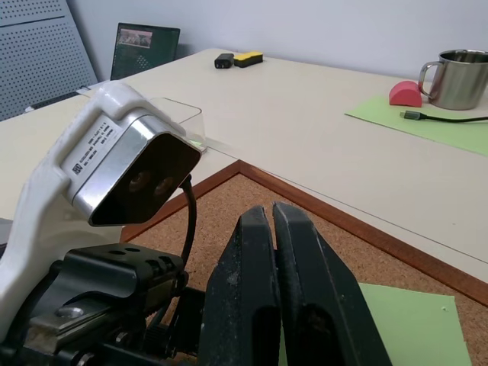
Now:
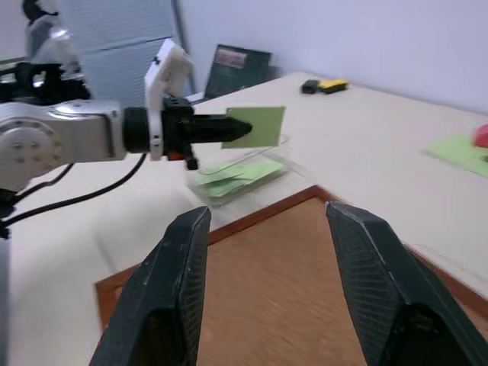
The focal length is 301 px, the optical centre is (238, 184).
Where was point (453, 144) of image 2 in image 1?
[371, 105]
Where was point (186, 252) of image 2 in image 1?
on the gripper
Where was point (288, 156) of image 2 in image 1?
[204, 133]
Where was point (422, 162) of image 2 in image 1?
[346, 125]
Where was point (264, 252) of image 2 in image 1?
hidden
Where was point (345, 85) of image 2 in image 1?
[260, 57]
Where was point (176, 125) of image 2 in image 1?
moved
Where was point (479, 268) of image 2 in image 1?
[417, 225]
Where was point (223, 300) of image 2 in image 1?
hidden
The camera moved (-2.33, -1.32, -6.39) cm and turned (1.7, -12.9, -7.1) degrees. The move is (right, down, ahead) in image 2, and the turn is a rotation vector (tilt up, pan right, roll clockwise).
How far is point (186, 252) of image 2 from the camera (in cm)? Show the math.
Match in image 1: it moves with the camera, so can't triangulate
Estimated depth: about 7.0 cm
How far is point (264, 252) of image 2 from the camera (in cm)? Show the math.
Match in image 1: hidden, so can't triangulate
Estimated depth: about 32.2 cm
